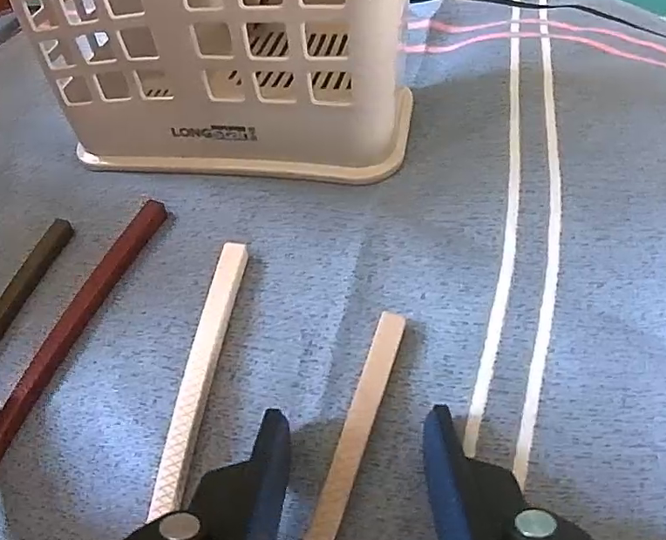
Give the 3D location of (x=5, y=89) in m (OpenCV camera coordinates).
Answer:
(-0.168, -0.093, 0.226)

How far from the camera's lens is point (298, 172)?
18.0cm

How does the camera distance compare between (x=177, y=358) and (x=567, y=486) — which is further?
(x=177, y=358)

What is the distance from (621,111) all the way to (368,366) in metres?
0.140

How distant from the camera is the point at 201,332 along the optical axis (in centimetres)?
13.9

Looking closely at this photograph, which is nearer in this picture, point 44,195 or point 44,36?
point 44,36

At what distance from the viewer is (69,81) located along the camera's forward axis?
17.1cm

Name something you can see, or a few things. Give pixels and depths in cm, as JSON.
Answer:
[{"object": "tan chopstick", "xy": [360, 421], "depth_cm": 12.4}]

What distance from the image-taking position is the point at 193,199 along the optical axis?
0.587ft

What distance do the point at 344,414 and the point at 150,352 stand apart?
57 mm

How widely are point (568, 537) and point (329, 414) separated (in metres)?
0.069

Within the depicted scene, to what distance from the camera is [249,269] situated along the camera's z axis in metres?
0.158

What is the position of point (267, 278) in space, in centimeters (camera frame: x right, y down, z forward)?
(-1.9, 0.2, 15.5)

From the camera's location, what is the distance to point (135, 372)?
0.139 metres

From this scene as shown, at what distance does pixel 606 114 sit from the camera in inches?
6.97

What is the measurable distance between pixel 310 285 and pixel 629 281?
9.2 centimetres

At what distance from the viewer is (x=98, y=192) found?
0.614ft

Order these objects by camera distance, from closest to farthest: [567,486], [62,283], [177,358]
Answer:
[567,486], [177,358], [62,283]
